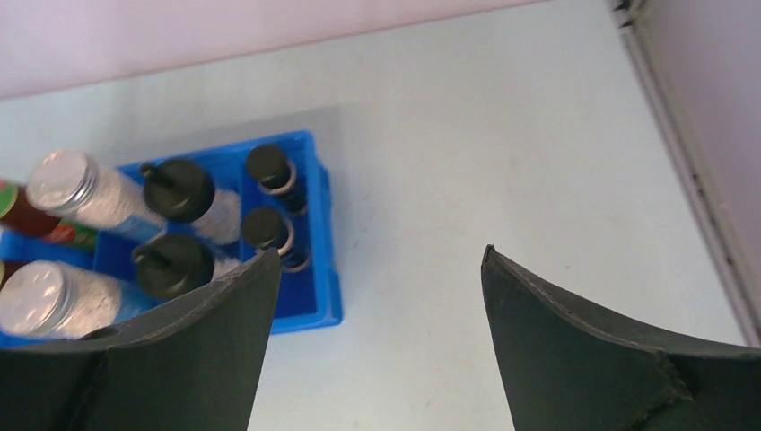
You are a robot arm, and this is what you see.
From the end effector fingertips to the dark vial located at <270, 168> it is 9.7 inches.
